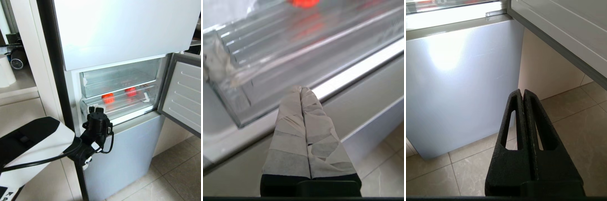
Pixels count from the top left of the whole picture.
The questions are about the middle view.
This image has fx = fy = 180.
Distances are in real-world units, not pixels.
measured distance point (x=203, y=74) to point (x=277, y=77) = 0.098 meters
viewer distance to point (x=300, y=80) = 0.266 meters
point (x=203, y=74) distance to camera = 0.190 meters
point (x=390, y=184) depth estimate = 0.971 meters
